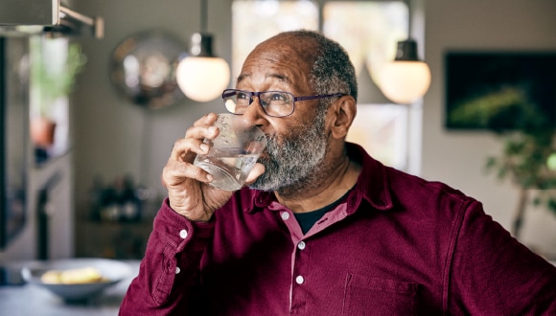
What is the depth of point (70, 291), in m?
2.287
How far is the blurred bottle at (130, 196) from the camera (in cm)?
555.9
